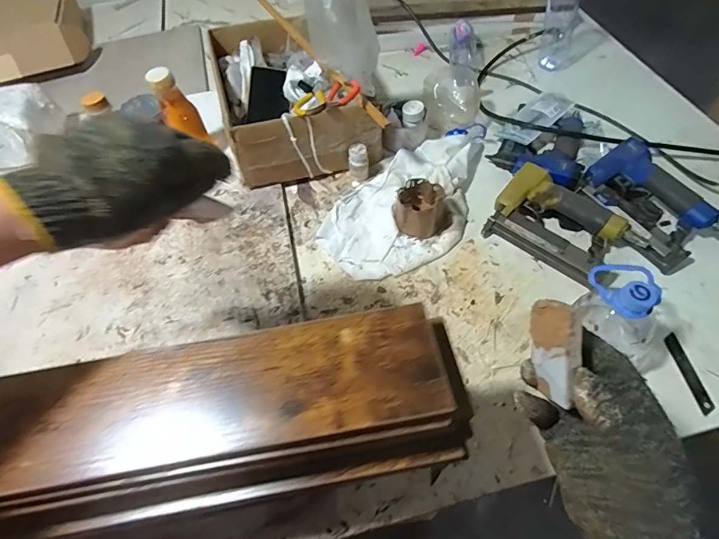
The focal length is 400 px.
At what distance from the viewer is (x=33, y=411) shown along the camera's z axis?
0.290 metres

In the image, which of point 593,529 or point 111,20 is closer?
point 593,529

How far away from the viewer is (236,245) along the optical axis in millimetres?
639

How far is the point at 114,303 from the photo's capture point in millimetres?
597

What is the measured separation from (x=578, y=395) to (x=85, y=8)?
1.479 metres

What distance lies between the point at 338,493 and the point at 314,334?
0.780 feet

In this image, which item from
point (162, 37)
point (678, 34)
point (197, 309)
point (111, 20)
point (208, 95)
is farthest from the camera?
point (678, 34)

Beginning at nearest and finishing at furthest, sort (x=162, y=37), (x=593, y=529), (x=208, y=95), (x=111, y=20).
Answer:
(x=593, y=529) < (x=208, y=95) < (x=162, y=37) < (x=111, y=20)

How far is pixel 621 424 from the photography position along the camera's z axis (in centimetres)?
24.6

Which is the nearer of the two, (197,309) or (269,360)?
(269,360)

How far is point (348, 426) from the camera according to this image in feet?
0.884

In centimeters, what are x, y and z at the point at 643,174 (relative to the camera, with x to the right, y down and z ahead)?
(44.1, -14.7, 62.8)

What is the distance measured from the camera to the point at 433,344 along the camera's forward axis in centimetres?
30.0

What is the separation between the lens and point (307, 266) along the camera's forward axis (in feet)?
2.042

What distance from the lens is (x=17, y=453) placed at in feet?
0.903

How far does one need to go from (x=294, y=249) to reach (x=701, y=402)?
0.559 metres

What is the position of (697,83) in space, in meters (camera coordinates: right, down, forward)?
(1.465, -0.808, 1.755)

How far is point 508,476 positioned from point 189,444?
34.5cm

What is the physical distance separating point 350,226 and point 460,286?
200 mm

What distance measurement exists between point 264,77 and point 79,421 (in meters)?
0.639

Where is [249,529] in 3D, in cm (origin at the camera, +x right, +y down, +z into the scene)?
(-11.6, 27.5, 42.8)

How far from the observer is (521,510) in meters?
1.095
